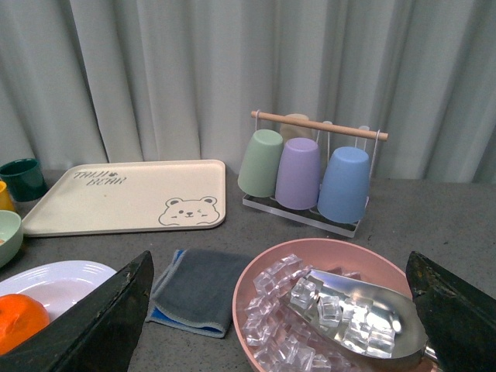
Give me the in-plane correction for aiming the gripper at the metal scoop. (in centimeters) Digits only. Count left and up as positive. [-13.4, -18.5]
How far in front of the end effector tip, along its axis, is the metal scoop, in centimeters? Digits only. 13.0
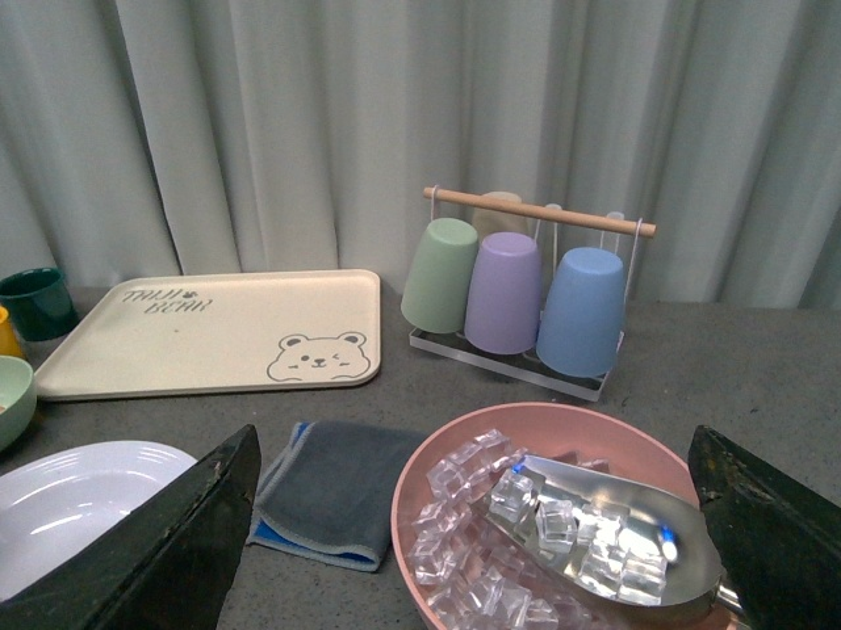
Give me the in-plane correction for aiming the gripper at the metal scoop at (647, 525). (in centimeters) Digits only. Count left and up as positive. [-12.5, -18.8]
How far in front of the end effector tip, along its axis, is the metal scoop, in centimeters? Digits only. 12.9
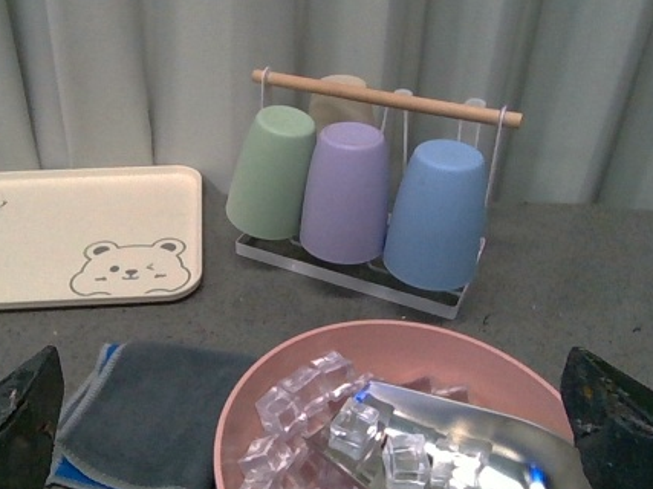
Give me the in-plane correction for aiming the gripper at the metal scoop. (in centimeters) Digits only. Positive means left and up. [-13.1, -18.4]
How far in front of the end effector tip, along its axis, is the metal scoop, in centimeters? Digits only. 13.6
